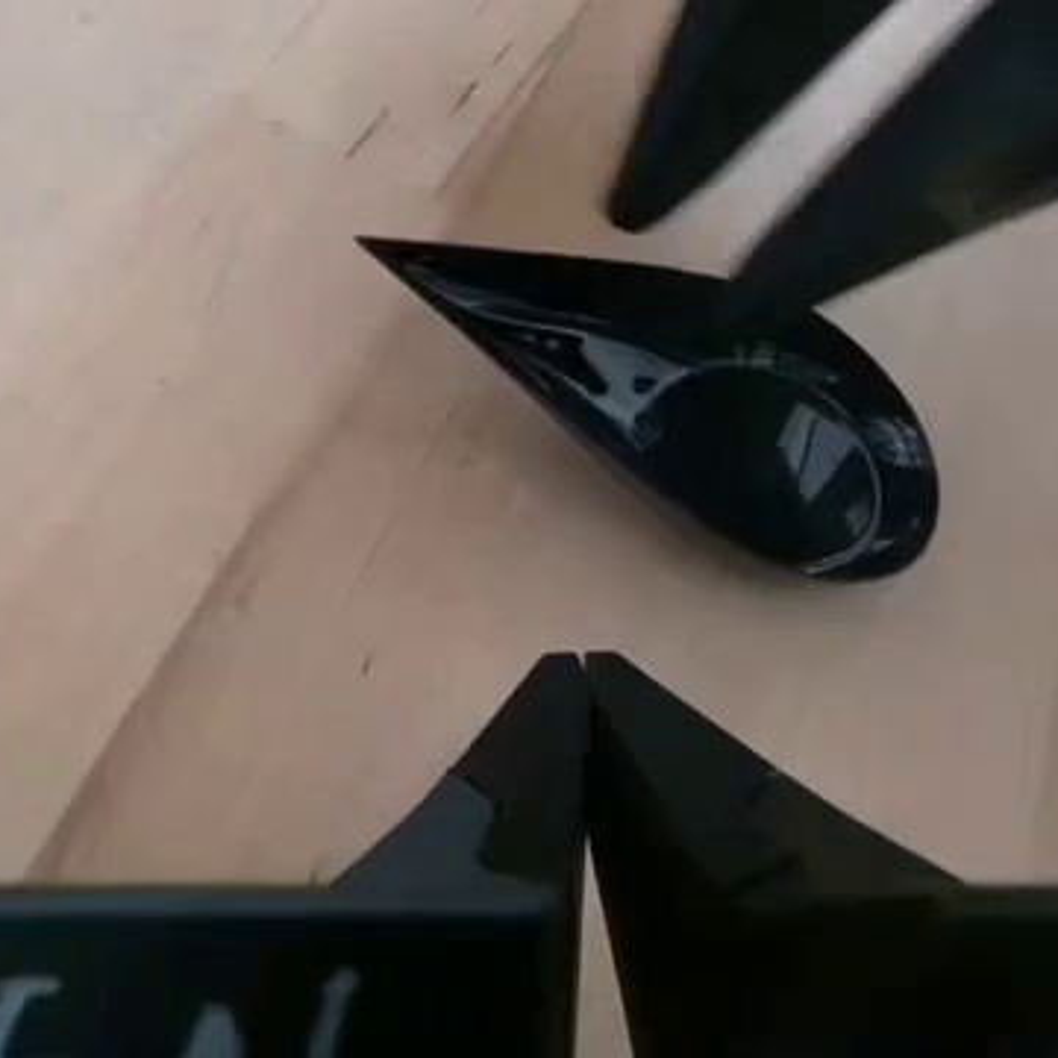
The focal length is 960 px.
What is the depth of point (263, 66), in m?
0.172
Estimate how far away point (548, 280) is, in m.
0.137
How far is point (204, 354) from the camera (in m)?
0.147
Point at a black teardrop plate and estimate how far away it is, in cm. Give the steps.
Location: (765, 427)
Edge pixels: (490, 250), (933, 527)
Apparent span = √((933 - 490)² + (527 - 250)²) = 522 px
Actual span ≈ 8.2 cm
Depth = focal length · actual span / apparent span = 960 · 8.2 / 522 = 15.1 cm
